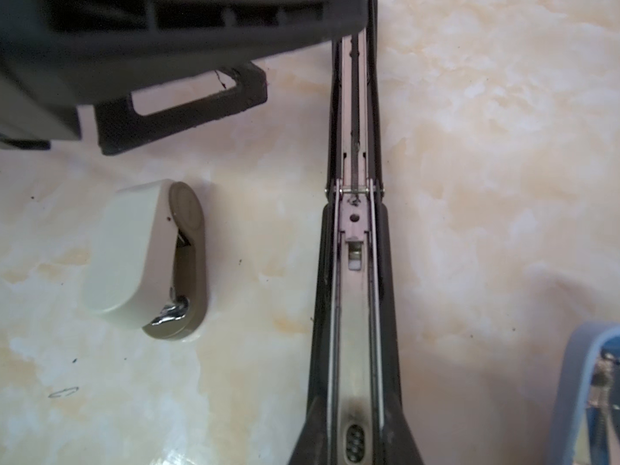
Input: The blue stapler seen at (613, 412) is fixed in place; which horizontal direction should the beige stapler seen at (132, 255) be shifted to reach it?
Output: right
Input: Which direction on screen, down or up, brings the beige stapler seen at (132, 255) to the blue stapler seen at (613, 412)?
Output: down
